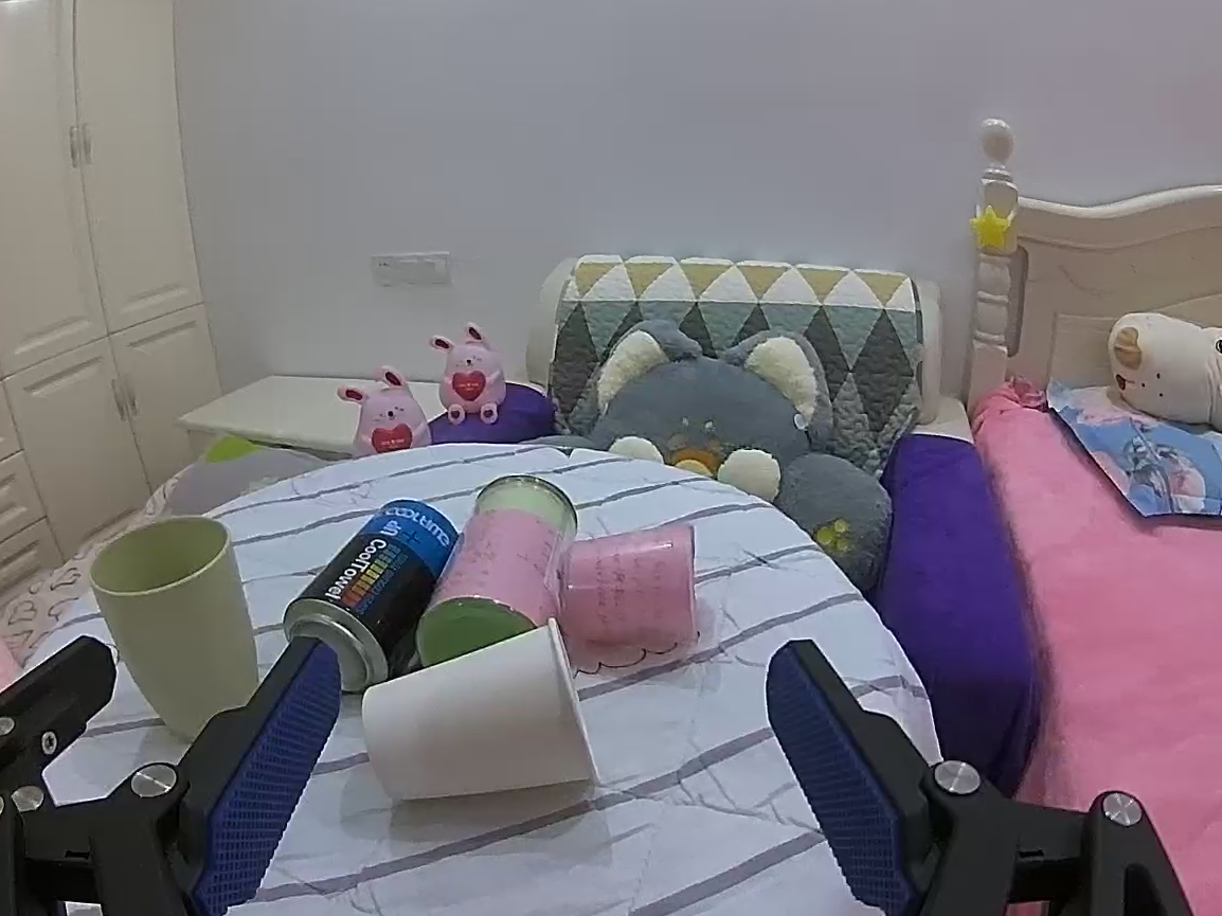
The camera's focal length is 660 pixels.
Is the width of the pink-labelled can near (629, 591) above 10 cm?
No.
So which is further, the green cup near (194, 662) or the pink-labelled can near (629, 591)?
The pink-labelled can.
How far away does the white cup near (488, 720) sit from the point where this was shot?
23.6 cm.
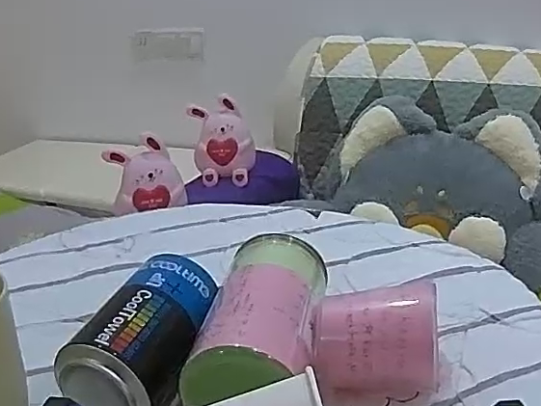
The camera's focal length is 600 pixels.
How far away does the pink-labelled can near (375, 342) sit from the point where this was shot?
32.1 cm.
